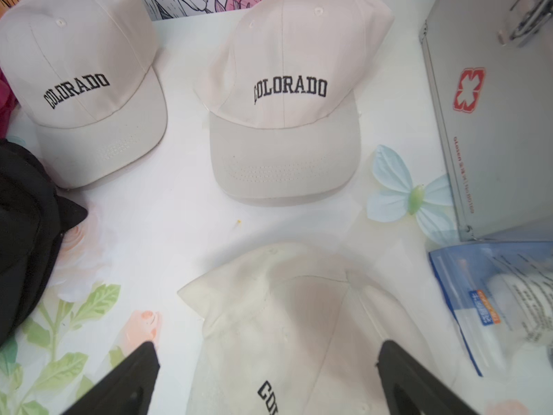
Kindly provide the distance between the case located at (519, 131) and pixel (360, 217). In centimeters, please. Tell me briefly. Close to 12.8 cm.
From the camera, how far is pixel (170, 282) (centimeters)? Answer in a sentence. The depth is 24.6 cm.
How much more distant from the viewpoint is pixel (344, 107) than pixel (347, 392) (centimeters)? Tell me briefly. 15.0 cm more distance.
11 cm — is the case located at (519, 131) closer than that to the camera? no
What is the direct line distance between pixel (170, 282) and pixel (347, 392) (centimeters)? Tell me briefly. Just about 19.4 cm.
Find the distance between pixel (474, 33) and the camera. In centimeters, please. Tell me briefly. Roughly 21.6 cm.
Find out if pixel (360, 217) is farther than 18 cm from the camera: yes
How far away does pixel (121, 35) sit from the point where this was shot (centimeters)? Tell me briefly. About 26.9 cm from the camera.
